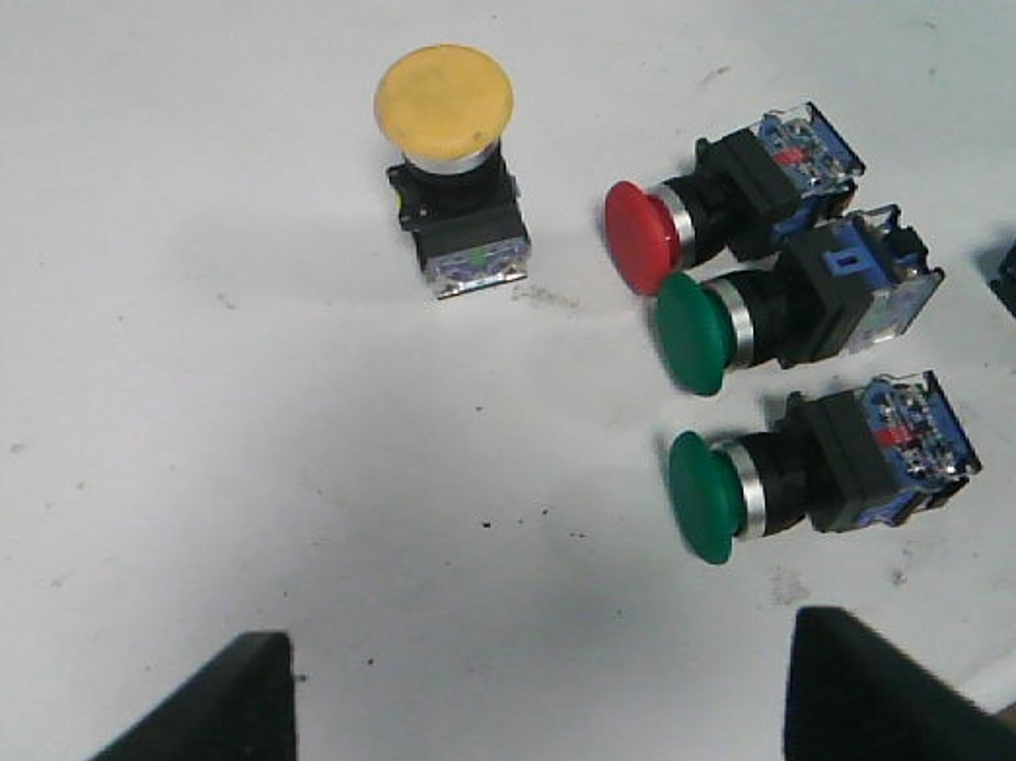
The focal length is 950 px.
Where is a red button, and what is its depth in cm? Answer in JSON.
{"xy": [645, 244], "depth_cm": 28.6}
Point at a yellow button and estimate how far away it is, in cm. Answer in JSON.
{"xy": [444, 98], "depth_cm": 24.9}
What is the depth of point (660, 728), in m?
0.256
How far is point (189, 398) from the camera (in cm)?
29.7
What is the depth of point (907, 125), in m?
0.340
